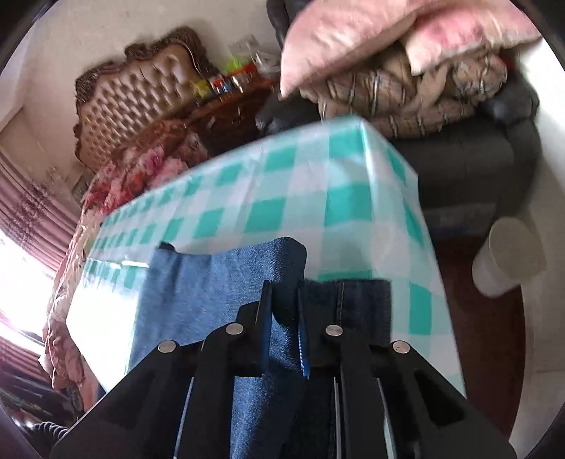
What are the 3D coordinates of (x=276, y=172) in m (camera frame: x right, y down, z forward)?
(-0.011, -0.096, 0.331)

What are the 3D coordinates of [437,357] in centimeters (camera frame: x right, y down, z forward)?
(18.2, 14.7, 17.7)

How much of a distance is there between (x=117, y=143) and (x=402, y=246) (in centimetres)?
235.5

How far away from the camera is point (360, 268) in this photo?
7.68 inches

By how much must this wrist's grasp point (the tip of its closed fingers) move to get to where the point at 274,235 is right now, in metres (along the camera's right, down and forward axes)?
(-0.012, -0.034, 0.137)

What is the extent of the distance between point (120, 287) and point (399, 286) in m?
0.557

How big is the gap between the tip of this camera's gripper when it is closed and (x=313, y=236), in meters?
0.120

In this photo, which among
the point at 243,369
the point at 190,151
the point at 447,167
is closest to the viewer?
the point at 243,369

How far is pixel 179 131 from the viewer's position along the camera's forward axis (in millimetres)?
1109

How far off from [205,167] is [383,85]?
471mm

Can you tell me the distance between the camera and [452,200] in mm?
469

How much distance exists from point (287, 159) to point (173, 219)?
0.878 feet

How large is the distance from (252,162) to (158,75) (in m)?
1.381

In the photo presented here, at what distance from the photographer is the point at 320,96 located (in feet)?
1.453

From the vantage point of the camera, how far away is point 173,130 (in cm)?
110.2

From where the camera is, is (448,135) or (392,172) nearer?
(392,172)

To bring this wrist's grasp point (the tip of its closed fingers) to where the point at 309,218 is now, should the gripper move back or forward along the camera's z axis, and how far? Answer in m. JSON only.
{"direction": "forward", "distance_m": 0.126}

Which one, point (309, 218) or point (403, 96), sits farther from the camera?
point (403, 96)

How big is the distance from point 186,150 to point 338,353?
124.9 centimetres

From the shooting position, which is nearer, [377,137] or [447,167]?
[377,137]

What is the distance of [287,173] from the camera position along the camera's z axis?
0.318 m

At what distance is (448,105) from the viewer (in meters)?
0.344

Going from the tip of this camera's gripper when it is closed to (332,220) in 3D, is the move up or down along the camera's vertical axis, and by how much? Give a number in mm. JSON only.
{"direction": "up", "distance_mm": 52}

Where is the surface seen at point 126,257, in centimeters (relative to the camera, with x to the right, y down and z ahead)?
(-41.4, 6.3, 45.8)

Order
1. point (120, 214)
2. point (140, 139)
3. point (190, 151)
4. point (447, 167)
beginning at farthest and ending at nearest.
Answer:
point (140, 139) → point (190, 151) → point (120, 214) → point (447, 167)

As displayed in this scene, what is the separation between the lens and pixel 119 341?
0.311 metres

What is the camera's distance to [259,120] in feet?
1.830
